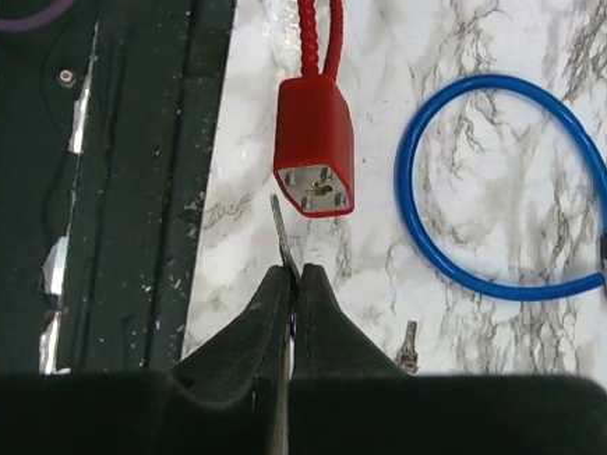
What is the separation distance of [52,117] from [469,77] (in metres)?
0.313

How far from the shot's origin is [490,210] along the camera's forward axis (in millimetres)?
452

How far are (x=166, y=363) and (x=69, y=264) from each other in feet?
0.322

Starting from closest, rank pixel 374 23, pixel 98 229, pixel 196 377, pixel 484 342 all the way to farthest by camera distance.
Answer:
pixel 196 377 → pixel 98 229 → pixel 374 23 → pixel 484 342

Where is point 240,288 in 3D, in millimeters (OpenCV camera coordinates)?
(-46, 44, 408)

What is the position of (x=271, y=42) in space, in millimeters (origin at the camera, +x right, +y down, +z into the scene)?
(-24, -137, 401)

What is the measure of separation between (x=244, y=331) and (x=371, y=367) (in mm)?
26

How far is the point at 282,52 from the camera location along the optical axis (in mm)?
404

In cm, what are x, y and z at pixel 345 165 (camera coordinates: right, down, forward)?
(1.2, -1.7, 15.2)

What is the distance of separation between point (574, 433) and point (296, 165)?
117mm

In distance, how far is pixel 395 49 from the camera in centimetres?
42.4

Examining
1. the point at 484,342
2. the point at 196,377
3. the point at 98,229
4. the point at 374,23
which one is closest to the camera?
the point at 196,377

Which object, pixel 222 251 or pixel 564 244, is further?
pixel 564 244

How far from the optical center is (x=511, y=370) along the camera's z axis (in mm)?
466

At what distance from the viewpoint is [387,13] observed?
1.380 ft

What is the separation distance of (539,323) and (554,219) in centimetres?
9.1

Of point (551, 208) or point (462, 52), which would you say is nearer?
point (462, 52)

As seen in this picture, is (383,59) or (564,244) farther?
(564,244)

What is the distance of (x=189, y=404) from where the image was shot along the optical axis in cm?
4.1

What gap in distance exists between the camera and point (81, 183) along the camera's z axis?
0.378 m

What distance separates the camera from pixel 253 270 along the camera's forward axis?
409 millimetres

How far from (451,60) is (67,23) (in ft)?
0.943

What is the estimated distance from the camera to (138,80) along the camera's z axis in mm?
383
